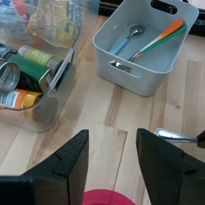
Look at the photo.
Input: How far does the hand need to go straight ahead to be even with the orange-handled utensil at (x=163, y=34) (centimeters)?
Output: Roughly 30.8 centimeters ahead of the tips.
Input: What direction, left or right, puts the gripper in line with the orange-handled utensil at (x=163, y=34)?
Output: Should be right.
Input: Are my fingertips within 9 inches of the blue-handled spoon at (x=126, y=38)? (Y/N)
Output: N
